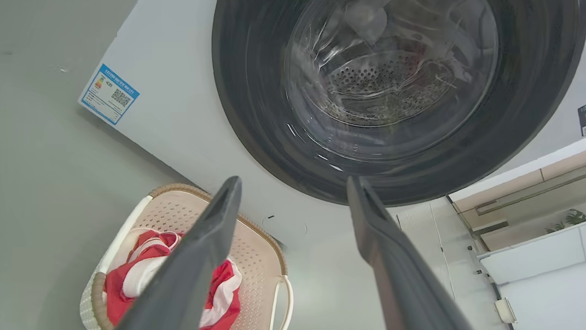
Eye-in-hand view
<question>Let me know the depth of the spot at (369, 114). Measure in millimetres.</question>
<answer>494</answer>
<question>Work out how far the spot at (123, 133) is from the camera's viewpoint. Measure in millimetres.</question>
<answer>512</answer>
<question>Give the depth of the spot at (63, 46) relative to the camera. Measure in millimetres.</question>
<answer>538</answer>
<question>Distance of the spot at (16, 182) from the lens (millimetres)?</question>
<answer>379</answer>
<question>Find the distance between the spot at (395, 163) and the camera. Measure in millimetres.</question>
<answer>497</answer>
<question>Camera distance of the spot at (231, 63) (millimetres)?</question>
<answer>381</answer>
<question>How far away does the spot at (168, 106) sit from the point where this was shot (millimetres)?</question>
<answer>462</answer>
